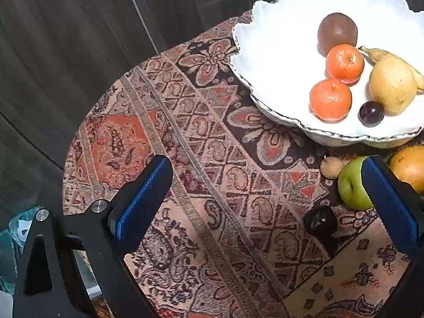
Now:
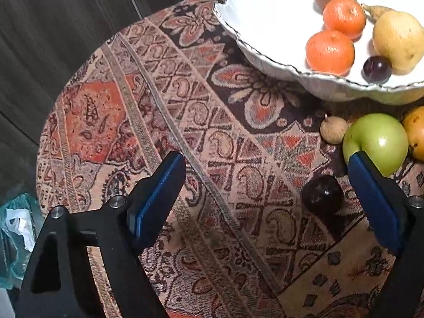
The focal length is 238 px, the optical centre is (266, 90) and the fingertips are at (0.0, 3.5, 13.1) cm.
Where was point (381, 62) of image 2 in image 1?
[375, 108]
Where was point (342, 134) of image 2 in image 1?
[337, 172]
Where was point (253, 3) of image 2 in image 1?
[263, 48]
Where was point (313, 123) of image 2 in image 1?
[314, 161]
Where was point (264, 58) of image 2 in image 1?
[273, 113]
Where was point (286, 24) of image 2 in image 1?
[292, 67]
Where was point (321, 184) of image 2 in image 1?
[319, 212]
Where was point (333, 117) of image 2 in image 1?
[331, 157]
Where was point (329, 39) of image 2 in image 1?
[330, 88]
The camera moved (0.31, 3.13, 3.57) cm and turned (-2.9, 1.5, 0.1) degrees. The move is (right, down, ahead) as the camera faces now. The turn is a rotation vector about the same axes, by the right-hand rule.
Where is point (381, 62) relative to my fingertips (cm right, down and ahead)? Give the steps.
Same point in image 1: (375, 108)
Lens distortion: too large to triangulate
Depth by eye ≈ 19.1 cm
Right of the camera ≈ 10.2 cm
Down from the camera ≈ -2.4 cm
From the fingertips = (right, down, depth) − fingertips = (10.2, -2.4, 19.1) − (0.0, 3.5, 13.1) = (10.2, -5.9, 6.0) cm
Between the fingers? no
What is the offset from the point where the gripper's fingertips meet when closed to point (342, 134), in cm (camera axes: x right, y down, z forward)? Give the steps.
Same point in image 1: (337, 172)
Lens distortion: too large to triangulate
Depth by eye ≈ 17.1 cm
Right of the camera ≈ 5.7 cm
Down from the camera ≈ 3.4 cm
From the fingertips = (right, down, depth) − fingertips = (5.7, 3.4, 17.1) − (0.0, 3.5, 13.1) = (5.7, -0.1, 4.0) cm
Between the fingers? no
